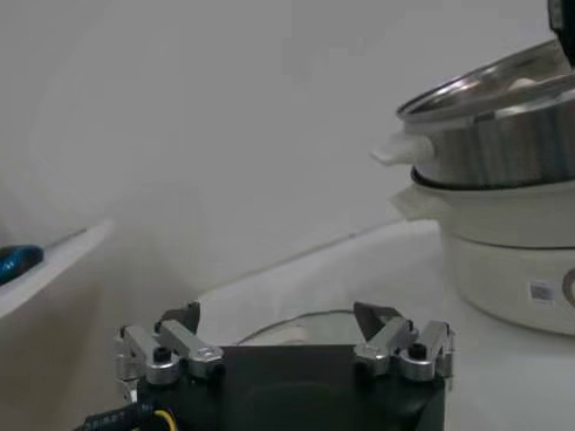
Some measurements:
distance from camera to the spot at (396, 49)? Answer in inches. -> Roughly 26.2 in
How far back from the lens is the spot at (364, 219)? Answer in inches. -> Roughly 29.2 in
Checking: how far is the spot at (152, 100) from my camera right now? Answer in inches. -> Roughly 26.3 in
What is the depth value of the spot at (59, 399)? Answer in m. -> Roughly 0.830 m
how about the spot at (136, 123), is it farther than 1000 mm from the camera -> No
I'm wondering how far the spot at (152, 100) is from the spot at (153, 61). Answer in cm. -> Roughly 6.4 cm
